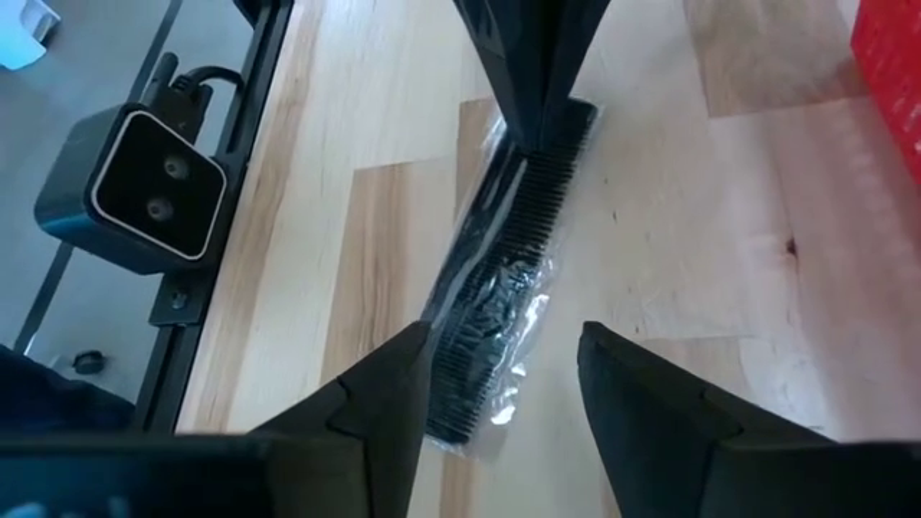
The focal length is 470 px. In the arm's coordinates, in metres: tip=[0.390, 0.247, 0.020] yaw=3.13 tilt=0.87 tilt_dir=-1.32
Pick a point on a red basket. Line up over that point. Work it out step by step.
Red basket: pixel (887, 30)
Spot straight below the gripper: (528, 370)
Error right in the picture ≈ 0.108 m
Error up in the picture ≈ 0.081 m
Picture right, in the arm's axes = (cos(yaw), sin(yaw)) = (cos(3.13), sin(3.13)) = (-1.000, 0.012)
Picture up, in the arm's axes = (-sin(yaw), cos(yaw)) = (-0.012, -1.000)
Move = error right × picture right + error up × picture up = 0.108 × (-1.000, 0.012) + 0.081 × (-0.012, -1.000) = (-0.109, -0.080) m
Target = tip + move = (0.390, 0.247) + (-0.109, -0.080) = (0.281, 0.167) m
Distance to move = √((-0.109)² + (-0.080)²) = 0.135 m
Lined up before the move (within 0.02 m)? 0.135 ≥ 0.02, so no
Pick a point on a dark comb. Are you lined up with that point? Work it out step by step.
Dark comb: pixel (491, 271)
Spot straight below the gripper: (528, 370)
Error right in the picture ≈ -0.009 m
Error up in the picture ≈ 0.033 m
Picture right, in the arm's axes = (cos(yaw), sin(yaw)) = (cos(3.13), sin(3.13)) = (-1.000, 0.012)
Picture up, in the arm's axes = (-sin(yaw), cos(yaw)) = (-0.012, -1.000)
Move = error right × picture right + error up × picture up = -0.009 × (-1.000, 0.012) + 0.033 × (-0.012, -1.000) = (0.009, -0.033) m
Target = tip + move = (0.390, 0.247) + (0.009, -0.033) = (0.399, 0.214) m
Distance to move = √(0.009² + (-0.033)²) = 0.034 m
Lined up (within 0.02 m)? 0.034 ≥ 0.02, so no
